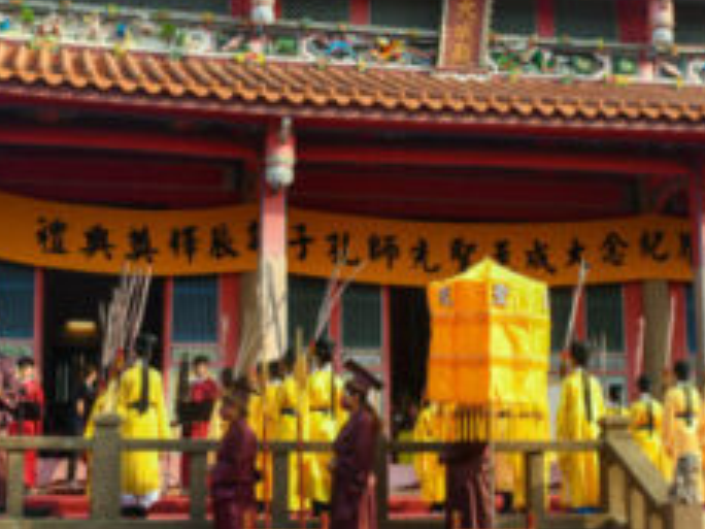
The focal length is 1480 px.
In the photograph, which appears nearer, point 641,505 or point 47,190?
point 641,505

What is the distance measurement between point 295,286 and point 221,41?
2742 millimetres

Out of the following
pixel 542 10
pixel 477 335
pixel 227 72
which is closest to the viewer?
pixel 477 335

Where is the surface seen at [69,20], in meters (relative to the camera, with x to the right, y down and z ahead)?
(-2.98, -2.58, 15.59)

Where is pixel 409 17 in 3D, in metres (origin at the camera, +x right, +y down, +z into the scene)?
(0.66, -2.85, 16.91)

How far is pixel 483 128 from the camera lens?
14.2m

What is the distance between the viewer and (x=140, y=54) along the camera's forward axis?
15.5 metres

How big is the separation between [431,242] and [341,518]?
243 inches

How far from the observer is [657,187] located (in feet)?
52.8

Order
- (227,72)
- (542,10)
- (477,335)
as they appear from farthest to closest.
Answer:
(542,10), (227,72), (477,335)

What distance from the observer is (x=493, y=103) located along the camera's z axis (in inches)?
552

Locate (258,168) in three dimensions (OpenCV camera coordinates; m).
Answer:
(-0.93, -0.96, 14.73)

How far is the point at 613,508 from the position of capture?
11.1m

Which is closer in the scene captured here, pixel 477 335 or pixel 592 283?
pixel 477 335

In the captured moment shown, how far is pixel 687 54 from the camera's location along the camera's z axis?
55.0 ft

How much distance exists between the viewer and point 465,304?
10.5 m

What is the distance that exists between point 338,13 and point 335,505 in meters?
7.89

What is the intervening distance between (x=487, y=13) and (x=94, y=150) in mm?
4674

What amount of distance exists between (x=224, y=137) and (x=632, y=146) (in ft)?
14.1

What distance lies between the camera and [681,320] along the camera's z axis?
16.3 m

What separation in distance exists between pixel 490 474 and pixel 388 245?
5697 millimetres

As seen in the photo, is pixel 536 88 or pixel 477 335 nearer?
pixel 477 335

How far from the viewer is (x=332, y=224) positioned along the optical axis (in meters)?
15.7
